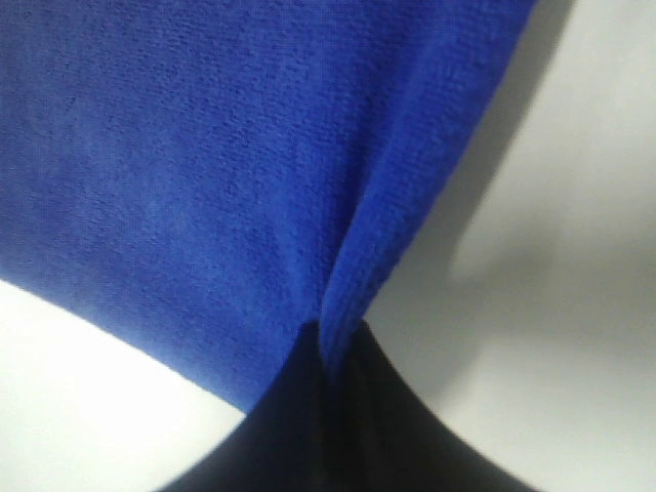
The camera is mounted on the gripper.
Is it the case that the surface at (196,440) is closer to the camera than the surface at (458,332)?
no
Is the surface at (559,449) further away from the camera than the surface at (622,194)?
yes
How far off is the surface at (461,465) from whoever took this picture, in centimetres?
6.5
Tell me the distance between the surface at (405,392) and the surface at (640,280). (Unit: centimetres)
5.2
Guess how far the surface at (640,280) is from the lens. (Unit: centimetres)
10.0
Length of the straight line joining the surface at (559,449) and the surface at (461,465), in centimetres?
7.1
